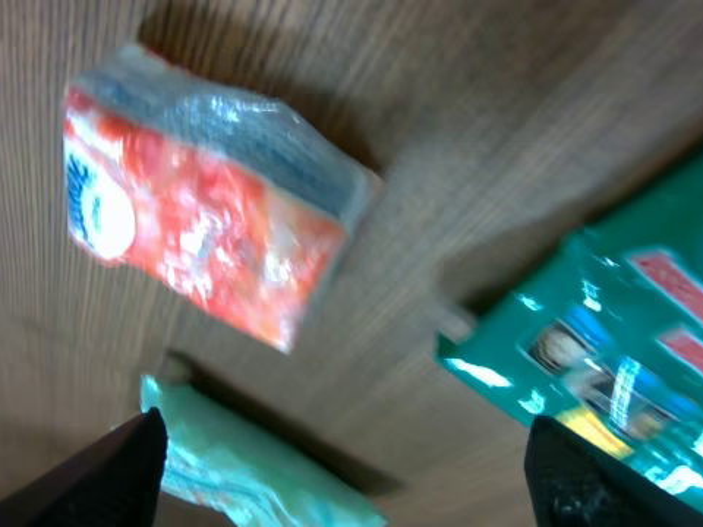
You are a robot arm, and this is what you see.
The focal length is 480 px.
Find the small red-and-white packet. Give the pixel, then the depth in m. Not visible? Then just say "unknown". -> (x=205, y=220), 0.112 metres
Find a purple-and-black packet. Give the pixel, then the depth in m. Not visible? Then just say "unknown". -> unknown
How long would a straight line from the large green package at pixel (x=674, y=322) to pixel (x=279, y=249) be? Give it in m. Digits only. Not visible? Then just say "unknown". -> 0.094
